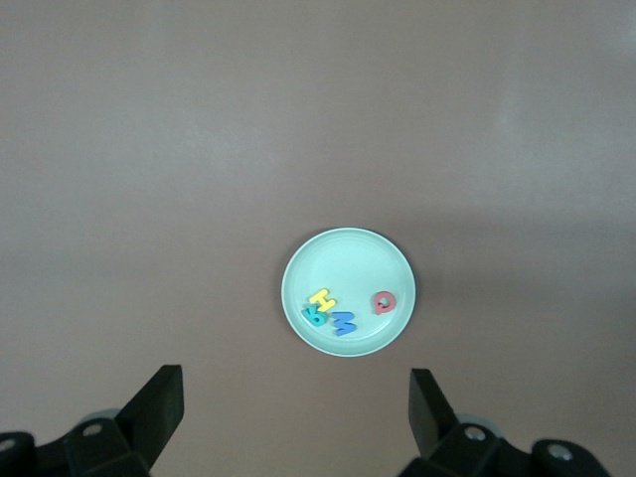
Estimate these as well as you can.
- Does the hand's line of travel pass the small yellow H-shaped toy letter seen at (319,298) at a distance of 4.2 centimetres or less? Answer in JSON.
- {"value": false}
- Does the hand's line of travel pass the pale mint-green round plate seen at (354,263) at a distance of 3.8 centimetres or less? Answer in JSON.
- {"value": false}
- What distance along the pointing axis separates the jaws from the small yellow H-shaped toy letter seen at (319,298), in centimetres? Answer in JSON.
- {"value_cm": 42.8}
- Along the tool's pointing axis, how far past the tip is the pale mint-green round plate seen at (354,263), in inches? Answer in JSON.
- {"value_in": 16.9}
